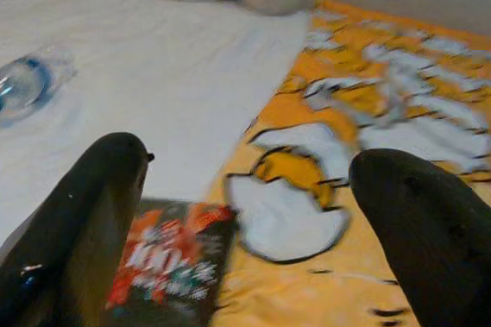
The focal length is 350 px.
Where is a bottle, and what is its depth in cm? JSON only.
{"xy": [34, 76], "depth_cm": 49.8}
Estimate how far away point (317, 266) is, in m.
0.316
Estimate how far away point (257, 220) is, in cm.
36.1
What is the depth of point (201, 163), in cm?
44.1
